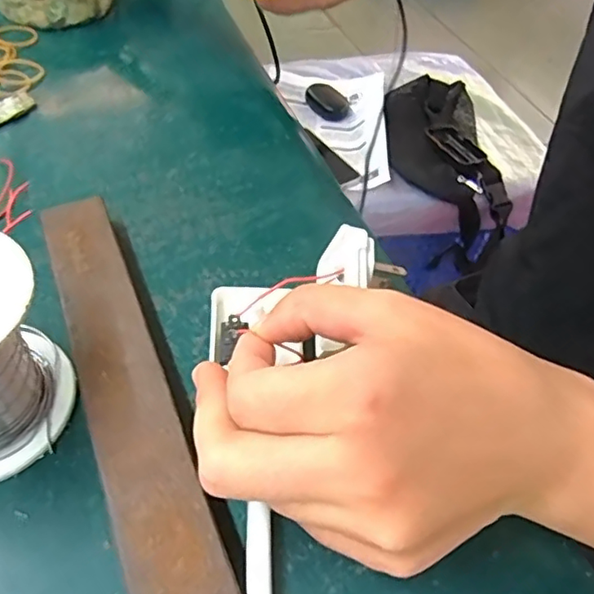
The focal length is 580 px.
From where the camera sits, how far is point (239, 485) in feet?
0.558

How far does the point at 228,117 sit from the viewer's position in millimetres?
360

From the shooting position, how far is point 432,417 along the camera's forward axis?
16.7 cm

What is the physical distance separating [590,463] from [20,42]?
42.5 cm

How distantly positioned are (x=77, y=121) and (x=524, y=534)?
31.7cm

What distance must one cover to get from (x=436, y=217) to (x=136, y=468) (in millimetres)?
741

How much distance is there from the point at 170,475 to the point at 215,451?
33 millimetres

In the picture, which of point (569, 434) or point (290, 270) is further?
point (290, 270)

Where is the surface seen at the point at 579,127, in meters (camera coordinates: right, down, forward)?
(0.123, -0.074, 0.247)

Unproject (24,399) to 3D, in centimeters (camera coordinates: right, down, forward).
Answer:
(-10.1, 3.8, 22.0)

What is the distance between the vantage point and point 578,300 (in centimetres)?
27.6

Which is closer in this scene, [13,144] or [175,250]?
[175,250]

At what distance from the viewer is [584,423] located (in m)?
0.186

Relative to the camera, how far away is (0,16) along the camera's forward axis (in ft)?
1.398

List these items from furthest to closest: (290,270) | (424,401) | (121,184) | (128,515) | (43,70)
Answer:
(43,70), (121,184), (290,270), (128,515), (424,401)

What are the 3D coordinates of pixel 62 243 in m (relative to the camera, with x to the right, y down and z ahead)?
(-0.105, -0.024, 0.261)

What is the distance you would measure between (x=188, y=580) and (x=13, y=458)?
3.17 inches

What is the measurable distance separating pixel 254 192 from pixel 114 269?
9.5 centimetres

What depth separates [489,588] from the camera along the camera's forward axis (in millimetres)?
197

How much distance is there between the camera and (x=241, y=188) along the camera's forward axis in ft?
1.038

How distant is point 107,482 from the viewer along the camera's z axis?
195 mm

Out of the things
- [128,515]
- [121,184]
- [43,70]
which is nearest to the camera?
[128,515]

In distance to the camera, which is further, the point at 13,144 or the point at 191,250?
the point at 13,144
